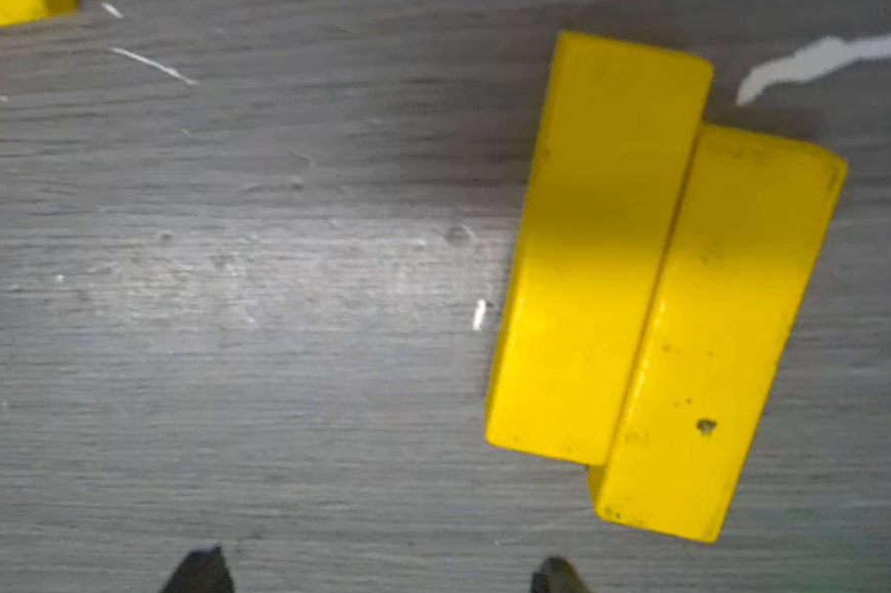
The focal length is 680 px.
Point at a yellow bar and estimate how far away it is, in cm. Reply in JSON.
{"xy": [760, 196], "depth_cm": 14.1}
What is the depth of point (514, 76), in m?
0.15
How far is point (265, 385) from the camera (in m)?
0.19
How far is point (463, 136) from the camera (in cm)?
16.0
